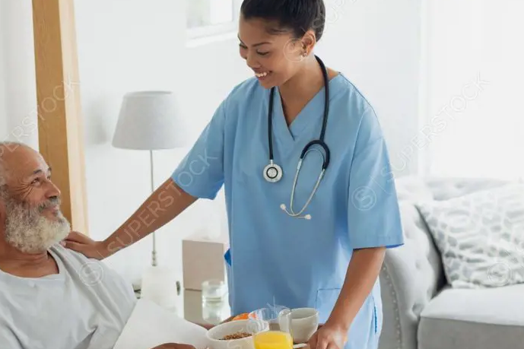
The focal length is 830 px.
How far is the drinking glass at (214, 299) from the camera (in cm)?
298.6
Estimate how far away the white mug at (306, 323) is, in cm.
189.9
